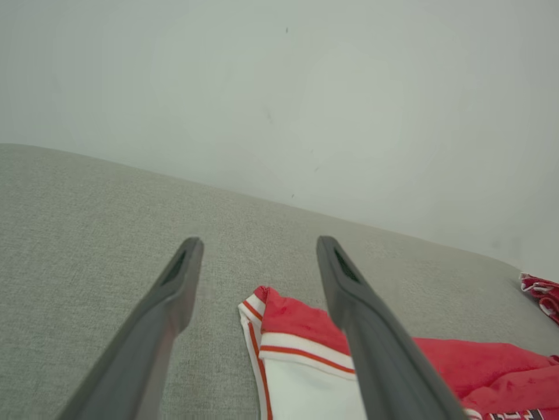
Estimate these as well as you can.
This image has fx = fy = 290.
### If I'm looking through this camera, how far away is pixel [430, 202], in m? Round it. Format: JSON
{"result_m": 0.72}

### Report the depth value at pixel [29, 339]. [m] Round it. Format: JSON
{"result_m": 0.15}

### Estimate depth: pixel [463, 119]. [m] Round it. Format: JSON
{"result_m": 0.62}

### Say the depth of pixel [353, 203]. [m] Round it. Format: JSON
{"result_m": 0.69}

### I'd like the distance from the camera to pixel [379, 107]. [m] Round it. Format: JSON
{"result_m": 0.58}

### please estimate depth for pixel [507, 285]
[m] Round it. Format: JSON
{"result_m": 0.42}

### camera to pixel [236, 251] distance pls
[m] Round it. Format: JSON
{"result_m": 0.27}

